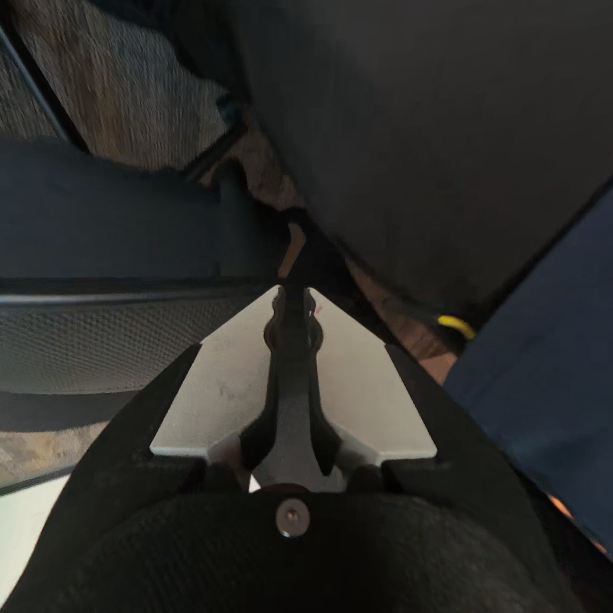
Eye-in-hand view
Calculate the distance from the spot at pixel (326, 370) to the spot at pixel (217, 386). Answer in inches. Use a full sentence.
The Euclidean distance from the spot at pixel (326, 370) to the spot at pixel (217, 386) measures 1.3 in.
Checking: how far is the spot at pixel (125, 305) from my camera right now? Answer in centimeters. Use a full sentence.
The spot at pixel (125, 305) lies at roughly 12.9 cm from the camera.
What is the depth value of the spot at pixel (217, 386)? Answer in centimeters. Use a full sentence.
The z-distance from the camera to the spot at pixel (217, 386) is 7.8 cm.
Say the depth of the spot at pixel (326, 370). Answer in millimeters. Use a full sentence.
The spot at pixel (326, 370) has a depth from the camera of 85 mm.
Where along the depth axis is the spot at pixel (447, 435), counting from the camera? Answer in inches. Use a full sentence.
The range from the camera to the spot at pixel (447, 435) is 2.7 in.
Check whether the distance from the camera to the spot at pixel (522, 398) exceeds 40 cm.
no
